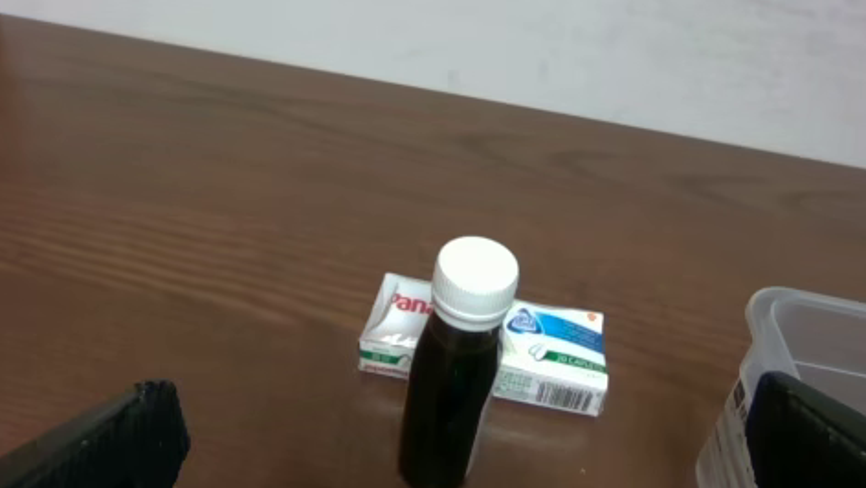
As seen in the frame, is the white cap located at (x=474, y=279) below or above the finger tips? above
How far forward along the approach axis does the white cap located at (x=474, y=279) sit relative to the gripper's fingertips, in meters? 0.101 m
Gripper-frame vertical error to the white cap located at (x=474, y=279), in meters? 0.044 m down
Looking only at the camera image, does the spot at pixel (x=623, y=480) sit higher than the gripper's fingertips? no
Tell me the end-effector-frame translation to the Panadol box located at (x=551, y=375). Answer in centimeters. 4.8 cm right, 12.7 cm down, 14.4 cm forward
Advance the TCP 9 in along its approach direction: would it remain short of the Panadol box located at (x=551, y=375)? no
